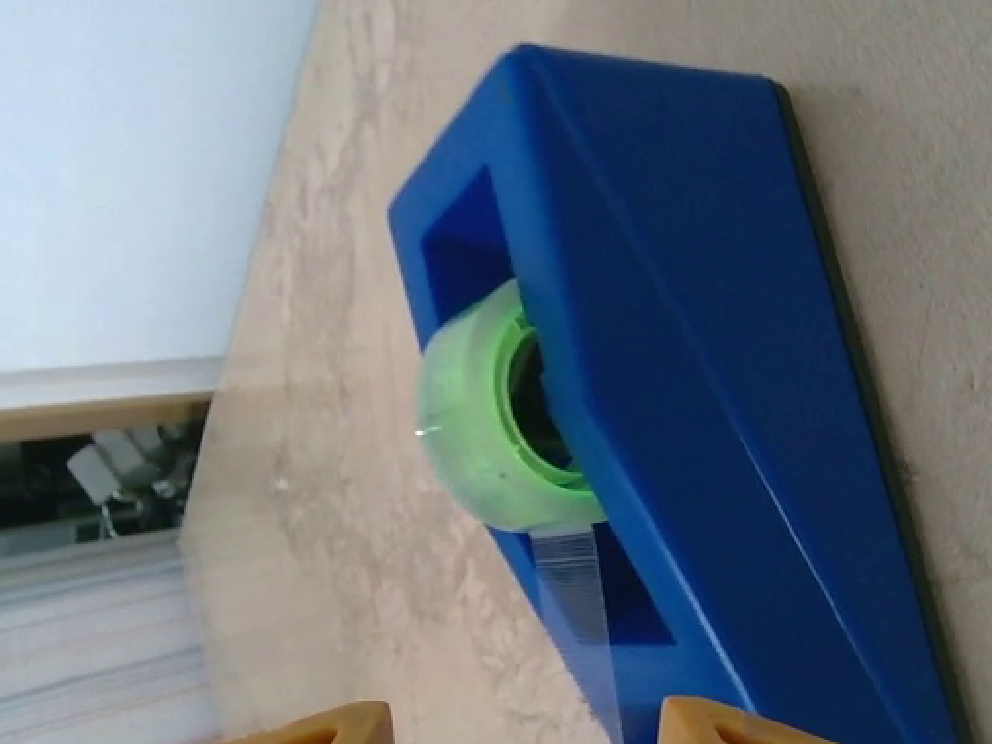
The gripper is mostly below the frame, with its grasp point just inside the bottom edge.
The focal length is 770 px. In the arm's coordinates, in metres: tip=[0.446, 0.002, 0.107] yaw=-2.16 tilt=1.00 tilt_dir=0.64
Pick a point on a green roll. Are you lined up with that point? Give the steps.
Green roll: at (492, 412)
Spot straight below the gripper: (839, 620)
Offset right in the image ≈ -0.033 m
Offset up in the image ≈ 0.035 m
Image right, in the arm's axes = (cos(yaw), sin(yaw)) = (cos(-2.16), sin(-2.16)) = (-0.556, -0.831)
Image up, in the arm's axes = (-sin(yaw), cos(yaw)) = (0.831, -0.556)
Move = offset right · image right + offset up · image up = -0.033 · (-0.556, -0.831) + 0.035 · (0.831, -0.556) = (0.047, 0.008) m
New position = tip + move = (0.446, 0.002) + (0.047, 0.008) = (0.493, 0.010) m
Length of the move = √(0.047² + 0.008²) = 0.048 m
Lined up (within 0.02 m)? 0.048 ≥ 0.02, so no
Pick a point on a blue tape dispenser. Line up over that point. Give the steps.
Blue tape dispenser: at (685, 343)
Spot straight below the gripper: (839, 620)
Offset right in the image ≈ -0.020 m
Offset up in the image ≈ 0.046 m
Image right, in the arm's axes = (cos(yaw), sin(yaw)) = (cos(-2.16), sin(-2.16)) = (-0.556, -0.831)
Image up, in the arm's axes = (-sin(yaw), cos(yaw)) = (0.831, -0.556)
Move = offset right · image right + offset up · image up = -0.020 · (-0.556, -0.831) + 0.046 · (0.831, -0.556) = (0.049, -0.009) m
New position = tip + move = (0.446, 0.002) + (0.049, -0.009) = (0.495, -0.007) m
Length of the move = √(0.049² + (-0.009)²) = 0.050 m
Lined up already (within 0.02 m)? 0.050 ≥ 0.02, so no
